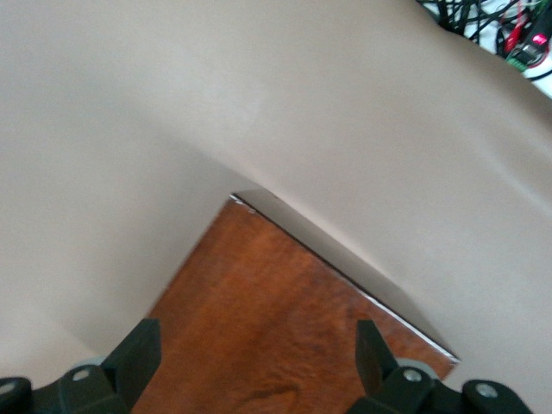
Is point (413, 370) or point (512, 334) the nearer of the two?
point (413, 370)

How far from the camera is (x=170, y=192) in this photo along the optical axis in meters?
0.535

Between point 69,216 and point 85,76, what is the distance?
231 millimetres

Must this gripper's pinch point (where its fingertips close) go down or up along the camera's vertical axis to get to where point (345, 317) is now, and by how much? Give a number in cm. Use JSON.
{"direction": "down", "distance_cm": 3.6}

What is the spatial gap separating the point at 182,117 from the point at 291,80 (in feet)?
0.585

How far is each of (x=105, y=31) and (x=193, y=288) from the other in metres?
0.457

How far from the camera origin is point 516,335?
497 mm

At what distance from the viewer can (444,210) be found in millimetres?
492

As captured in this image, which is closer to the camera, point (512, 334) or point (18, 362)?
point (512, 334)

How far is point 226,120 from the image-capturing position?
0.516m

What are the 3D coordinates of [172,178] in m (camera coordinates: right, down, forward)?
(-0.170, -0.052, 0.533)

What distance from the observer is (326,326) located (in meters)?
0.309

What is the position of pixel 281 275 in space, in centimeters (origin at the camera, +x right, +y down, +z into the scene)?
(0.3, 6.0, 30.9)

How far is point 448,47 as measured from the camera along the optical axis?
0.474 metres

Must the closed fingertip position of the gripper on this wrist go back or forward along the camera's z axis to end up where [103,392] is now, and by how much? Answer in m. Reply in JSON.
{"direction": "back", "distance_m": 0.071}

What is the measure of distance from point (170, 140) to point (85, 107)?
0.502ft

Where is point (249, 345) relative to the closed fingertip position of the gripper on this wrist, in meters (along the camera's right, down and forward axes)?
(-0.017, 0.066, 0.154)

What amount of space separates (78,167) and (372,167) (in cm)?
47.4

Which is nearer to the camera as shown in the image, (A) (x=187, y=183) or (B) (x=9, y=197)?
(A) (x=187, y=183)

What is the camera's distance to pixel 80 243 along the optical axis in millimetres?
559

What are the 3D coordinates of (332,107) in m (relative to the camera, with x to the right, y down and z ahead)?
(0.080, -0.154, 0.497)

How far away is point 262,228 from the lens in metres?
0.307

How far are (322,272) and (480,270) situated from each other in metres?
0.324

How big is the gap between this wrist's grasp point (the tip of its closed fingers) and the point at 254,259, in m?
0.148

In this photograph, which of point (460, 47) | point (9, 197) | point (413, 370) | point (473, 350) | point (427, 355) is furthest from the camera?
point (9, 197)

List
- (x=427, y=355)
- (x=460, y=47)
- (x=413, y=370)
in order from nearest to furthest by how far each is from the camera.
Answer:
1. (x=413, y=370)
2. (x=427, y=355)
3. (x=460, y=47)

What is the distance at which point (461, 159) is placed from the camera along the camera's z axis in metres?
0.484
